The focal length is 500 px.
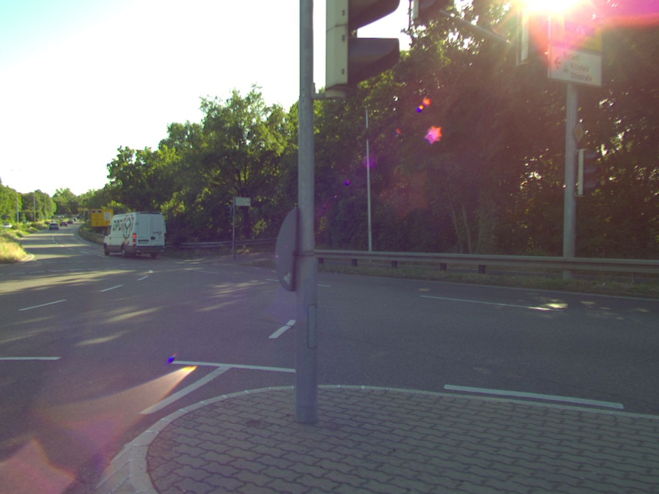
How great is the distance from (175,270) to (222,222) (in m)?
14.2

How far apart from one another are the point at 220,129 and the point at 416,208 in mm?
14650

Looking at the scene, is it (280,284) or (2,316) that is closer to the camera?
(2,316)

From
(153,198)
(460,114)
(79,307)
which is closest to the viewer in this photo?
(79,307)

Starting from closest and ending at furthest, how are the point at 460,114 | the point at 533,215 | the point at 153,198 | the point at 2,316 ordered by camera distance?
1. the point at 2,316
2. the point at 460,114
3. the point at 533,215
4. the point at 153,198

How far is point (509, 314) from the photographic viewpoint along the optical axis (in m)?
8.82

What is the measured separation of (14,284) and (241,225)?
1958 centimetres

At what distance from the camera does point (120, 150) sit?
45.2 meters

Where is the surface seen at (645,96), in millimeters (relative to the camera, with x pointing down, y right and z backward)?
(-4277, 9158, -15254)

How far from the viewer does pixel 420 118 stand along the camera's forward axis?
1745 centimetres

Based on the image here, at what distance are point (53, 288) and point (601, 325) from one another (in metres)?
12.7

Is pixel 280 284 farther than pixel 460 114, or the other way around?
pixel 460 114

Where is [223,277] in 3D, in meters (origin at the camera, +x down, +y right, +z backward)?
(0.95, -3.43, -16.01)

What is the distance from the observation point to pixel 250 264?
2321cm

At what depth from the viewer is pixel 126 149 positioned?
44703 millimetres

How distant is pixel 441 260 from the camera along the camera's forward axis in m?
16.5

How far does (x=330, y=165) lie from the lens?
83.2 feet

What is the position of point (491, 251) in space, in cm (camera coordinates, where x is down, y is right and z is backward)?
(14, 568, -1830)

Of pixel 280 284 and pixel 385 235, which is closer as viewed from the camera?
pixel 280 284

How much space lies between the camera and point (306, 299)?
10753mm

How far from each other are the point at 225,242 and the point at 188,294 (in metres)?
19.9

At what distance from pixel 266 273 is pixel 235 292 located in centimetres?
608

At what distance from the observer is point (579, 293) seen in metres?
12.0
